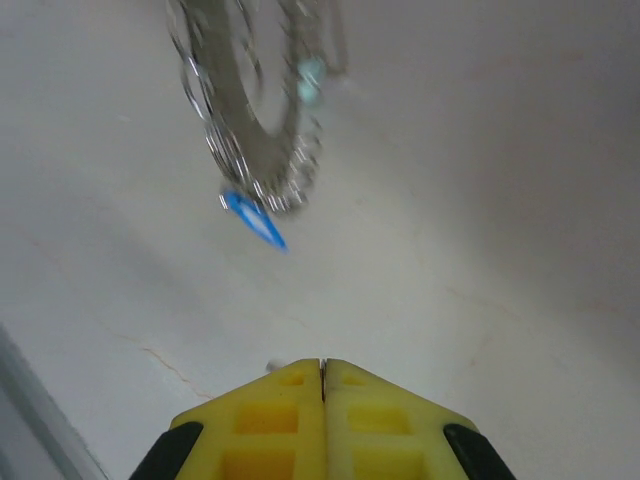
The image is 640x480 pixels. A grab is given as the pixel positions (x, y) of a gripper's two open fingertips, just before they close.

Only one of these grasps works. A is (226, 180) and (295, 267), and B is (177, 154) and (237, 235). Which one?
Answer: A

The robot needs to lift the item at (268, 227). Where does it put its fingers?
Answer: [[235, 241], [282, 202]]

